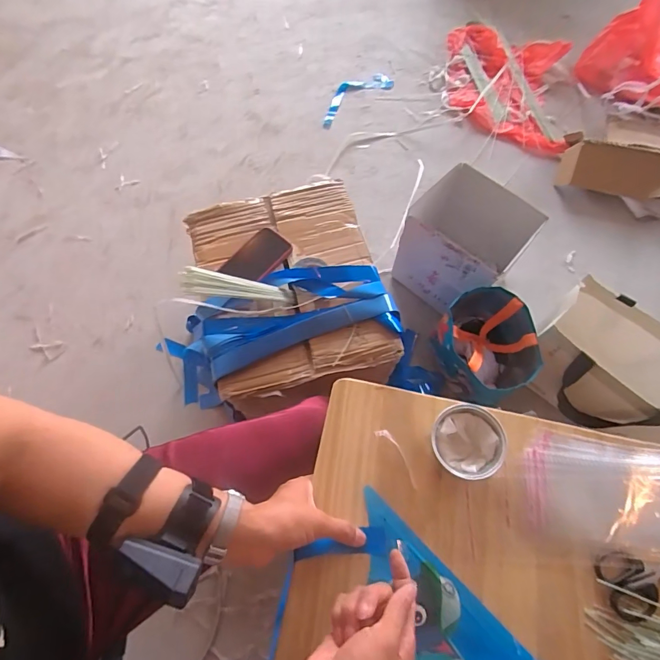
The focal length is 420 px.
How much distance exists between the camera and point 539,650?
43.1 centimetres

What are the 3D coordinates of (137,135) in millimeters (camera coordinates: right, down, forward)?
(-656, -663, 1436)

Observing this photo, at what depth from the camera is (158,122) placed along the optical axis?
1.474m

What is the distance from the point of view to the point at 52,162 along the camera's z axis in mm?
1426

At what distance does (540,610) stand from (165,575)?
0.382 metres

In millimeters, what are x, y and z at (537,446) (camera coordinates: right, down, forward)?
(252, 141, 511)

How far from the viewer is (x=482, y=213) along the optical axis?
40.77 inches

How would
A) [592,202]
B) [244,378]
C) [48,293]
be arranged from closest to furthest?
[244,378] < [48,293] < [592,202]

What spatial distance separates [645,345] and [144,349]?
1211 millimetres

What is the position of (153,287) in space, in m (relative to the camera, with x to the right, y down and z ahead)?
(-0.497, -0.119, 1.186)

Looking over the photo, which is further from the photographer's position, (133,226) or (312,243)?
(133,226)

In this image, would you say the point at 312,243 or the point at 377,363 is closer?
the point at 377,363

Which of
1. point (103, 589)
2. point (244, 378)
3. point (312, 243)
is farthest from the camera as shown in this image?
point (312, 243)

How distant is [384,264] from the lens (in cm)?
120.8

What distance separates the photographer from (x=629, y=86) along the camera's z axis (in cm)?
145.4

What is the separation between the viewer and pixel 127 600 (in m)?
0.465

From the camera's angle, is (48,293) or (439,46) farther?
(439,46)

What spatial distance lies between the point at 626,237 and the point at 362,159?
33.25 inches

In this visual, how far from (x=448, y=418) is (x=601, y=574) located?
0.730ft

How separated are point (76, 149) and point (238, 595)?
144.4cm

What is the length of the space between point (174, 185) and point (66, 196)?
346 mm

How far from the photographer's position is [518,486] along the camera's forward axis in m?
0.491

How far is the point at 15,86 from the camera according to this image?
154.7 cm
